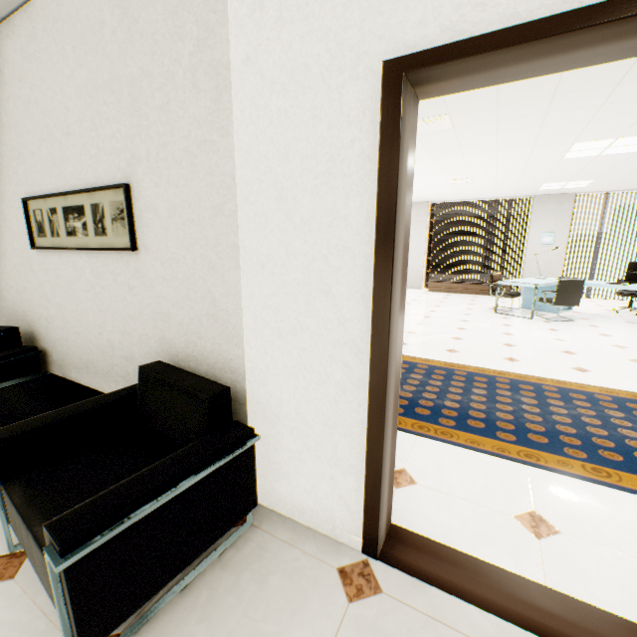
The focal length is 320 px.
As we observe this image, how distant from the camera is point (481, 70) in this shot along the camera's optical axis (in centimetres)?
108

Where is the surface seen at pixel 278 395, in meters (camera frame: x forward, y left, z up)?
(1.68, 0.21, -0.41)

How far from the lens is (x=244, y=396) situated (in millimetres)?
1799

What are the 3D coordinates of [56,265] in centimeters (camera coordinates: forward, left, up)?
(252, 207, 42)

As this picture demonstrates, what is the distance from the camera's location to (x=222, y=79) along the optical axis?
1.47m

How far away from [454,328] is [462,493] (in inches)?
173

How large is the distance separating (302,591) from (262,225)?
167 cm

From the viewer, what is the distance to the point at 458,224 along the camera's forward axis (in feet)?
201

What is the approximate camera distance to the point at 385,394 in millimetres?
1359

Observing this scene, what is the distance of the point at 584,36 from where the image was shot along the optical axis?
902 mm

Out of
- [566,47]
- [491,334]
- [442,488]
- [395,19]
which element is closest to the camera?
[566,47]

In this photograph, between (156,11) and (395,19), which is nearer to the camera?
(395,19)

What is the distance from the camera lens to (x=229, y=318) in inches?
68.4

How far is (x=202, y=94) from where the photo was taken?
5.04ft

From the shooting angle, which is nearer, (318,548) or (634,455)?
(318,548)

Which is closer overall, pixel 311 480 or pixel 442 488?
pixel 311 480

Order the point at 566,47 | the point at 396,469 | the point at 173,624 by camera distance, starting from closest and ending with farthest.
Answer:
1. the point at 566,47
2. the point at 173,624
3. the point at 396,469

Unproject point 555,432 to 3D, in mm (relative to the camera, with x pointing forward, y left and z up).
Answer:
(2613, -1948, -935)

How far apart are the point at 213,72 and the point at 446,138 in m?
4.11

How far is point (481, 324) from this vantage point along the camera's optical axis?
6.27 m

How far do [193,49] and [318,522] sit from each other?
8.01 feet

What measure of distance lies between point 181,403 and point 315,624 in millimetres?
1104

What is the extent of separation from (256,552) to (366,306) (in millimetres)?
1344
